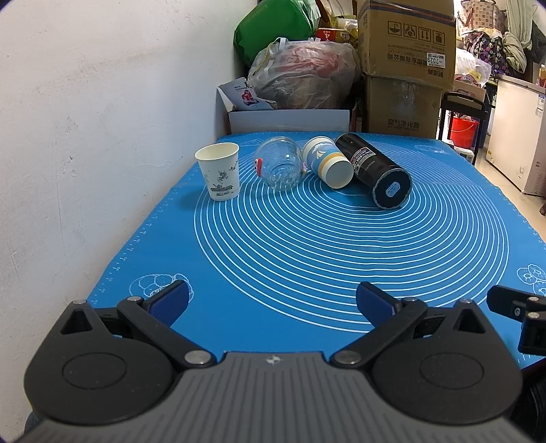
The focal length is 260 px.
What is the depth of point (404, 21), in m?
0.444
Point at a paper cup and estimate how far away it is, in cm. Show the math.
Pixel: (218, 170)
Opposite edges: (202, 176), (238, 167)
Size in pixels = sqrt((238 - 202)**2 + (176 - 167)**2) = 37 px
Real size ~ 5.7 cm
Depth = focal length * real size / size in pixels = 260 * 5.7 / 37 = 40.1 cm
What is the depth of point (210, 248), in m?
0.314
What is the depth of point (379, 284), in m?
0.248
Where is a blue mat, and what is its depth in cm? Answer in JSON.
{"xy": [307, 258], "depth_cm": 28.9}
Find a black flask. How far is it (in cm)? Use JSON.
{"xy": [375, 170], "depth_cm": 34.2}
